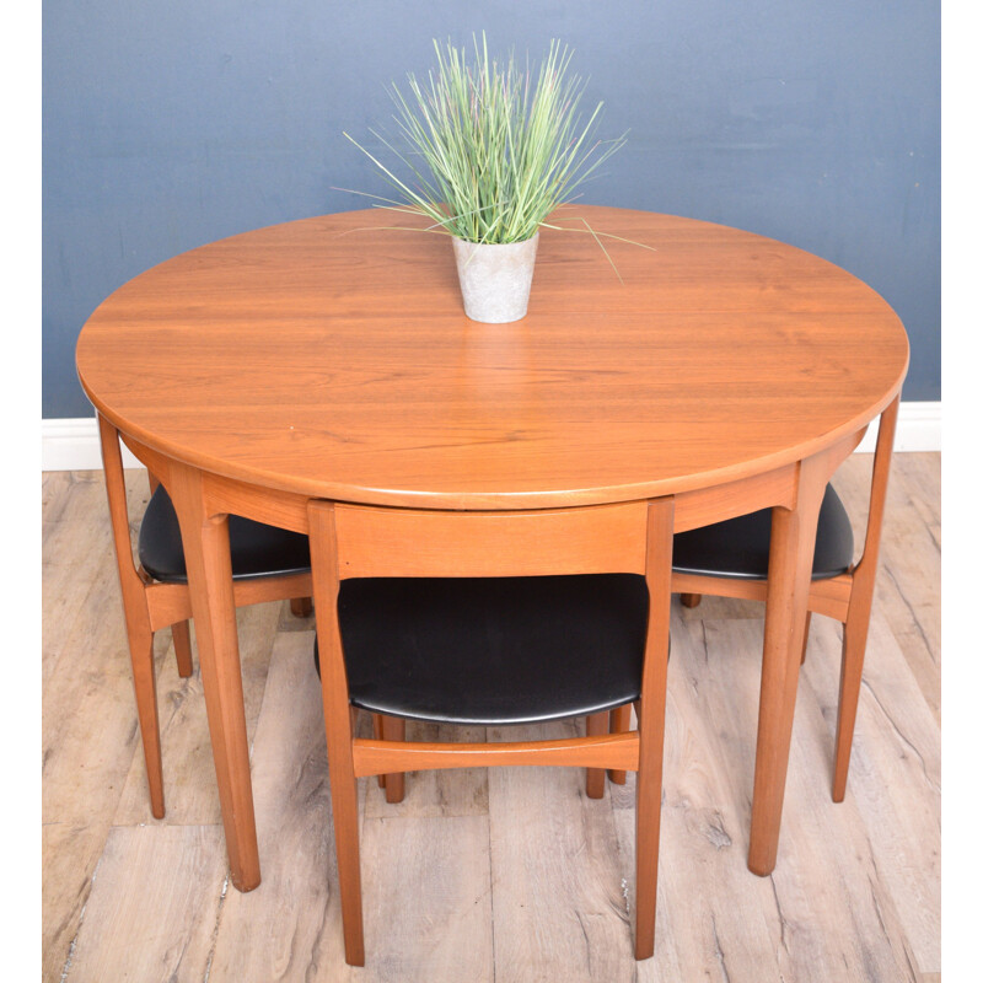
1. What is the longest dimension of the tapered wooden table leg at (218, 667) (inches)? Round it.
25
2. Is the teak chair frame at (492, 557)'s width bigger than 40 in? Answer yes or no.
No
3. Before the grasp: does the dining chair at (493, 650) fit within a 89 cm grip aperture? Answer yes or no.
Yes
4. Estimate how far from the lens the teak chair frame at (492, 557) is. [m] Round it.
2.23
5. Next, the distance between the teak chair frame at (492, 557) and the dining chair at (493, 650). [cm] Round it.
28
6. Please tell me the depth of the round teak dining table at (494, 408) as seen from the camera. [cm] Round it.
236
